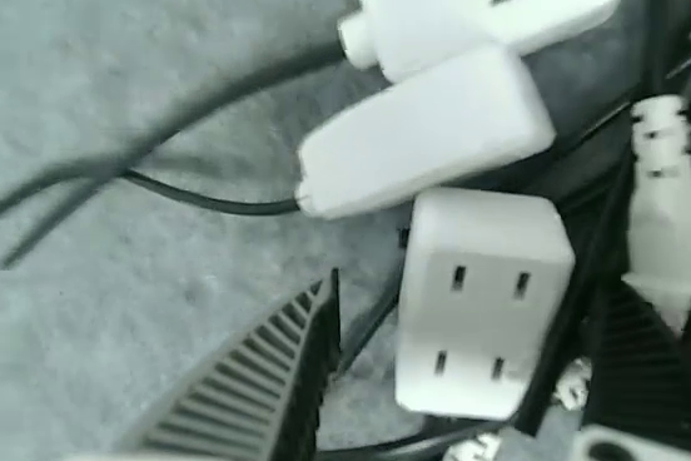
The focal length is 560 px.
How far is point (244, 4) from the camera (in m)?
0.163
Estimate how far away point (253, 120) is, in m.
0.165
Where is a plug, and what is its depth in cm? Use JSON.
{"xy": [669, 216], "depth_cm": 11.5}
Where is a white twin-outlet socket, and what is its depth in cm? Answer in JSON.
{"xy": [482, 297], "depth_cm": 11.6}
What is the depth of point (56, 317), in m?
0.197
